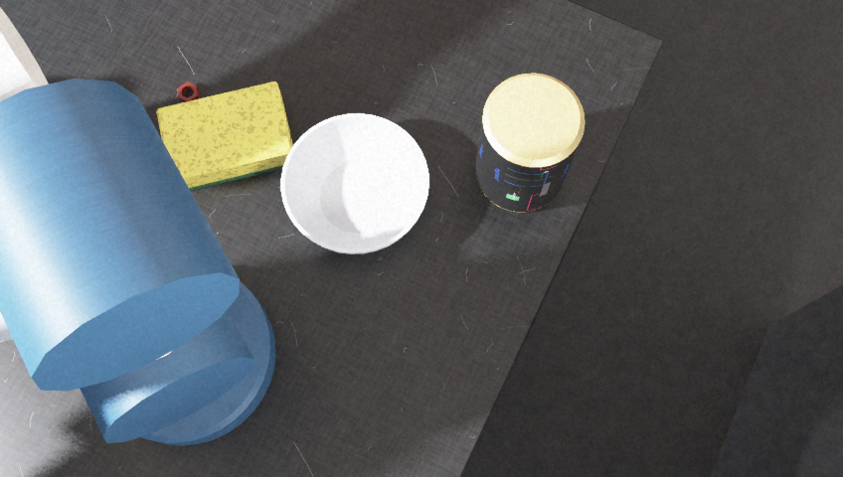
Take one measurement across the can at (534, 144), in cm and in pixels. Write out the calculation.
Real size ≈ 6.9 cm
Edge pixels: (481, 127), (573, 157)
Apparent size = √((573 - 481)² + (157 - 127)²) = 97 px
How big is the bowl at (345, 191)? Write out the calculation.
Real size ≈ 11.5 cm
Edge pixels: (304, 233), (406, 132)
Apparent size = √((406 - 304)² + (233 - 132)²) = 144 px
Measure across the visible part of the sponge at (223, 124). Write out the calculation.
Real size ≈ 7.0 cm
Edge pixels: (216, 95), (236, 178)
Apparent size = √((236 - 216)² + (178 - 95)²) = 85 px
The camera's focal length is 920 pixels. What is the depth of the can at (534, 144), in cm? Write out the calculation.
Depth = focal length × real size / apparent size = 920 × 6.9 / 97 = 65.4 cm
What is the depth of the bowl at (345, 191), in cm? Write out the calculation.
Depth = focal length × real size / apparent size = 920 × 11.5 / 144 = 73.5 cm
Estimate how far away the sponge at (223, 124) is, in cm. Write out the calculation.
Depth = focal length × real size / apparent size = 920 × 7.0 / 85 = 75.8 cm
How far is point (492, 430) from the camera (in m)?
1.299
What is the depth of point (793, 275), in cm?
136.2
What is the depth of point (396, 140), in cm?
74.7
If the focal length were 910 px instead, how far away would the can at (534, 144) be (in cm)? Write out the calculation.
Depth = focal length × real size / apparent size = 910 × 6.9 / 97 = 64.7 cm
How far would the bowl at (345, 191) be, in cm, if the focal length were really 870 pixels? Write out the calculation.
Depth = focal length × real size / apparent size = 870 × 11.5 / 144 = 69.5 cm
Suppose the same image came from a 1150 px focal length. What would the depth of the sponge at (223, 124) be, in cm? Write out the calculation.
Depth = focal length × real size / apparent size = 1150 × 7.0 / 85 = 94.7 cm
